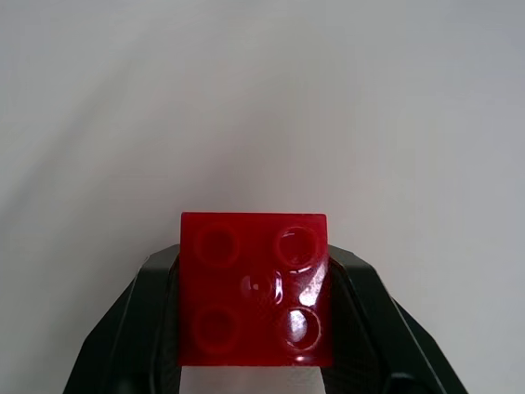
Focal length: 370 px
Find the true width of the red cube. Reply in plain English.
Probably around 3.1 centimeters.
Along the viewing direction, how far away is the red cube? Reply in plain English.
Approximately 7.4 centimeters.
